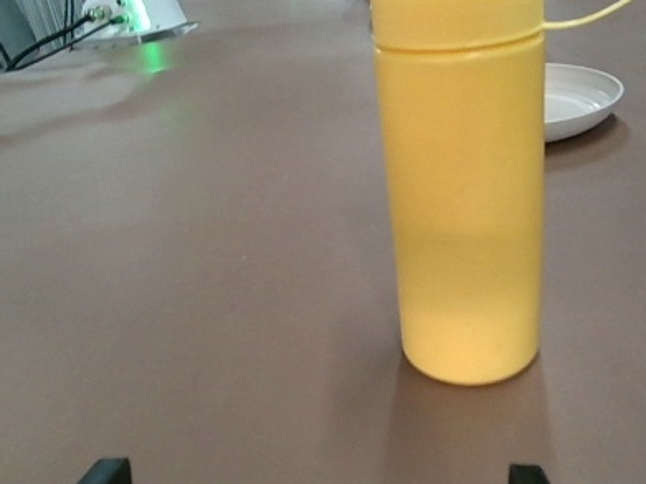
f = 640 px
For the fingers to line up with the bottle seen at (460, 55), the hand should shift 41 mm right.
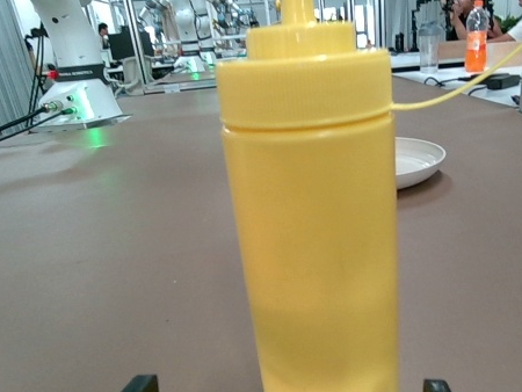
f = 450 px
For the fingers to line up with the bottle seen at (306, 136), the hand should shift 5 mm right.
